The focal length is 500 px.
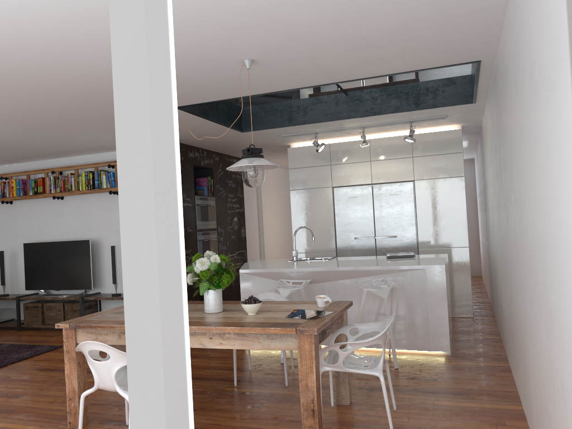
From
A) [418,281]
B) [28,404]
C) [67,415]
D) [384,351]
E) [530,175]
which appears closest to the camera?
[530,175]

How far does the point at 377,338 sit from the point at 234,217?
5.24 m

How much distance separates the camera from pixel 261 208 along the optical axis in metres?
9.27

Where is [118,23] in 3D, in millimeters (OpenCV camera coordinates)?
(-347, -396, 1029)

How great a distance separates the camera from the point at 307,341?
2.87 meters

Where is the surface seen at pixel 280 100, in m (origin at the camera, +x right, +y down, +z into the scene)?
(-0.07, -1.35, 5.87)

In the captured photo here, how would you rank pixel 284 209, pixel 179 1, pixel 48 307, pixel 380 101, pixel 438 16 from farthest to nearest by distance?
pixel 284 209 → pixel 48 307 → pixel 380 101 → pixel 438 16 → pixel 179 1

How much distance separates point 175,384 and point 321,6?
2264 millimetres

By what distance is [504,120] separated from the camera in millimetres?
3391

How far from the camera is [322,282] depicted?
515cm

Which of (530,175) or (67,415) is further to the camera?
(67,415)

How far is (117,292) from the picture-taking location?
7.05 m

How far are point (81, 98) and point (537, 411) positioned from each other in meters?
4.03

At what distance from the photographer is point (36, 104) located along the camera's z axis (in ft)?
14.2

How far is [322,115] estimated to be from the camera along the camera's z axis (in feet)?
18.9

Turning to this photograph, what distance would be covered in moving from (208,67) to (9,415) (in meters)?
3.03

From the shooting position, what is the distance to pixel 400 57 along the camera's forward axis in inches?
142

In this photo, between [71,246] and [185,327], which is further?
[71,246]

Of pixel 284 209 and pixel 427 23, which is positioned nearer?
pixel 427 23

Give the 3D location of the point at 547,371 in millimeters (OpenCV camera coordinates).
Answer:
(1143, 684, 2164)

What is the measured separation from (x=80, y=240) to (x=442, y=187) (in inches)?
199

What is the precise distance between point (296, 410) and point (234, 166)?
1790 millimetres

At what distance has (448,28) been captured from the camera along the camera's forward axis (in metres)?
3.11
